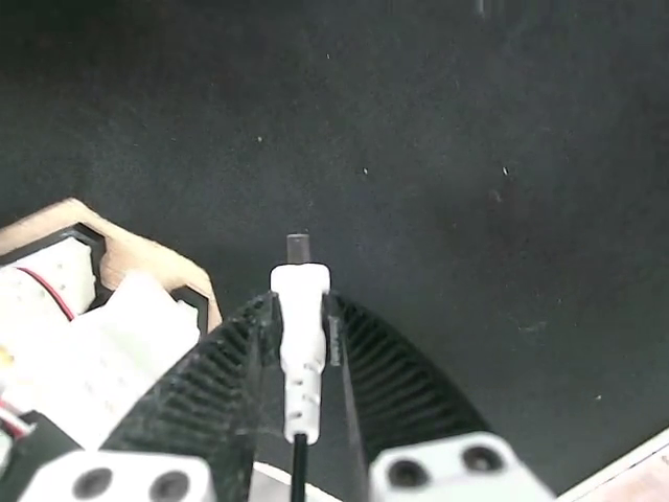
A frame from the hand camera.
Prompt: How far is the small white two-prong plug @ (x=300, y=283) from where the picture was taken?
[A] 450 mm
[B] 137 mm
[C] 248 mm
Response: [B] 137 mm

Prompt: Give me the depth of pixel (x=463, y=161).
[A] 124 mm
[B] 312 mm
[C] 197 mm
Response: [C] 197 mm

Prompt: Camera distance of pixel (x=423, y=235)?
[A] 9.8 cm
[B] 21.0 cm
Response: [B] 21.0 cm

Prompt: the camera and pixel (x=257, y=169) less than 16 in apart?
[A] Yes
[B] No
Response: [A] Yes

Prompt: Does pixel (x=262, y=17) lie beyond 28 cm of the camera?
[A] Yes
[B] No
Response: [B] No

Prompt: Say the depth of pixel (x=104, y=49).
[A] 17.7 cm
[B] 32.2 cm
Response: [A] 17.7 cm

